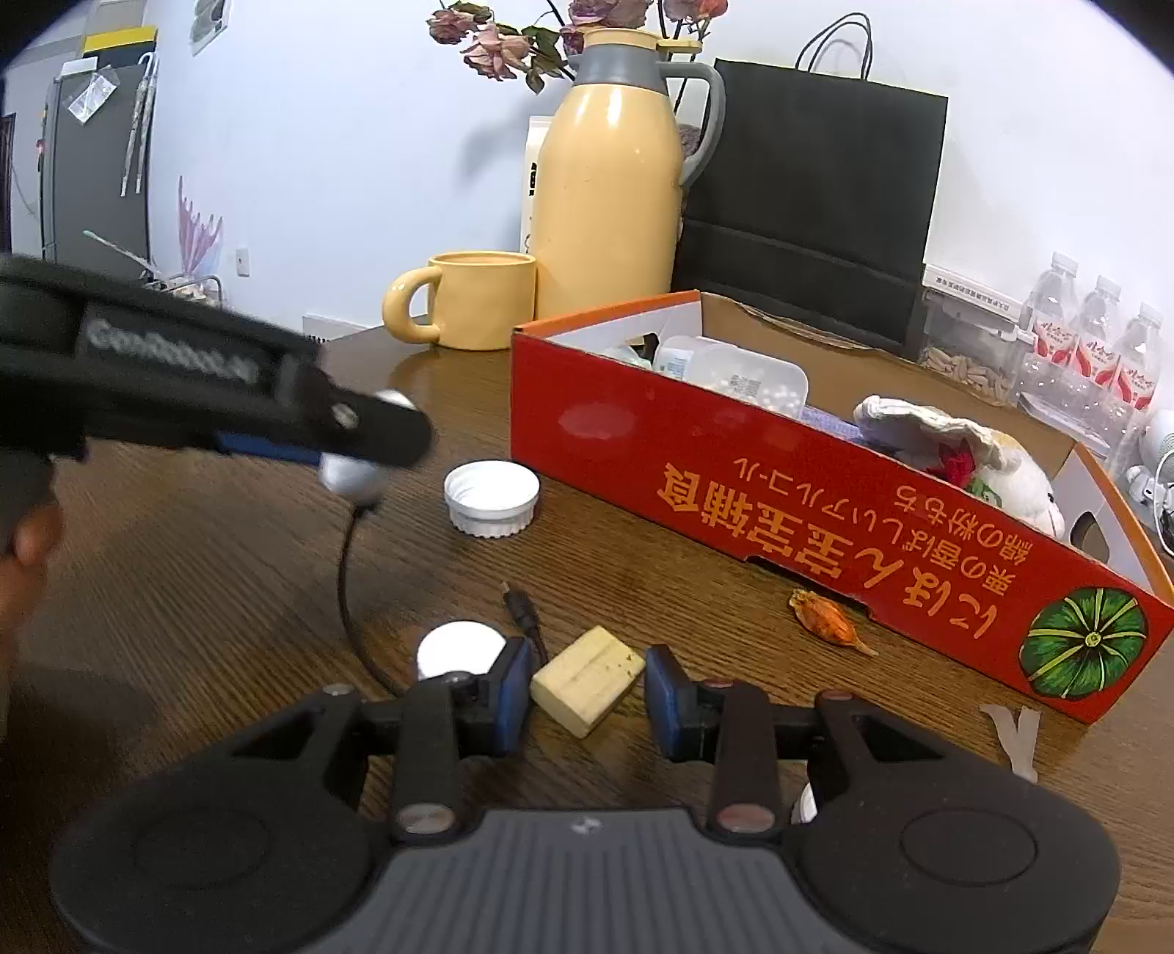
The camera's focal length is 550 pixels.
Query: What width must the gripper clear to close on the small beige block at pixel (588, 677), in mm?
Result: Best guess: 30mm.
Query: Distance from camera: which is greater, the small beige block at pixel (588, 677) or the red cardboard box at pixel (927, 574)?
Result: The red cardboard box is the more distant one.
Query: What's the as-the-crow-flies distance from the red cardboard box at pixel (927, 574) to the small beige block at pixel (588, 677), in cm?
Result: Just about 13.6cm.
